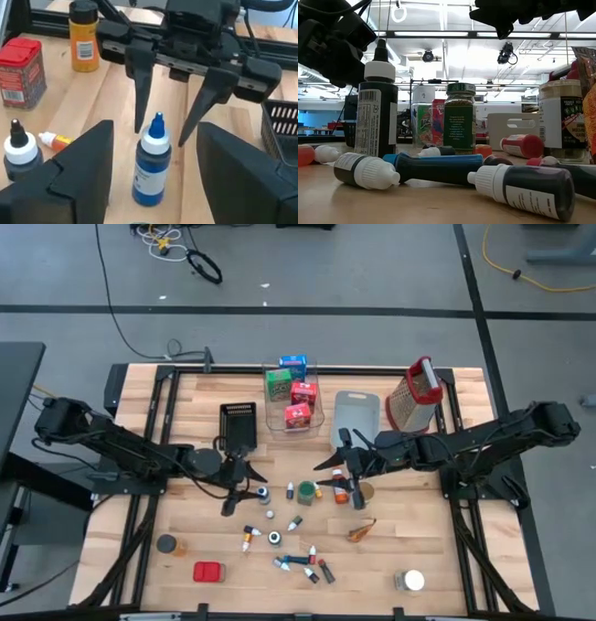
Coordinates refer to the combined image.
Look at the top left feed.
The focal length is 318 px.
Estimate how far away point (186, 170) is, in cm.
38.3
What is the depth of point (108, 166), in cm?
9.2
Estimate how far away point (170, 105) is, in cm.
48.0
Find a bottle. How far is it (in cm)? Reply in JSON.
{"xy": [153, 159], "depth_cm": 29.9}
